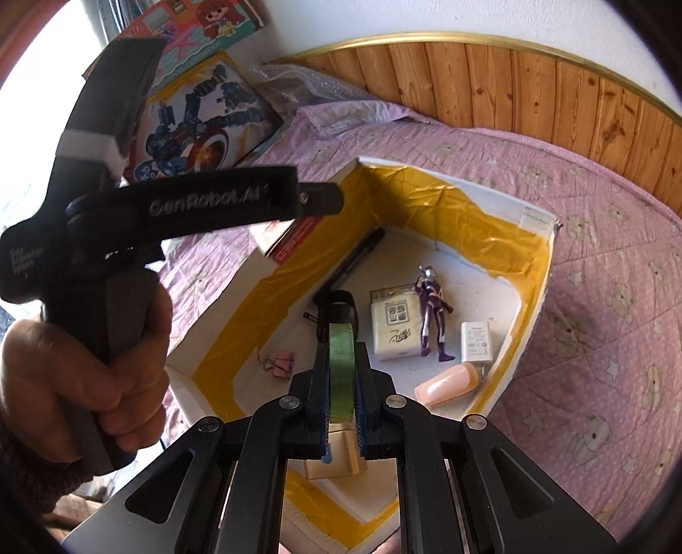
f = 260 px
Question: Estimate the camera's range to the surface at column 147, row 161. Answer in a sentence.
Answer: The distance between the lens and the surface at column 147, row 161 is 49.8 centimetres.

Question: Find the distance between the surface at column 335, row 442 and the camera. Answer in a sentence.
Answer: The depth of the surface at column 335, row 442 is 18.9 centimetres.

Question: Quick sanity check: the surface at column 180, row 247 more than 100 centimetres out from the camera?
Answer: No

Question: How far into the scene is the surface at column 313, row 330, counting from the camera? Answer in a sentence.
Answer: The surface at column 313, row 330 is at a depth of 30.9 centimetres.

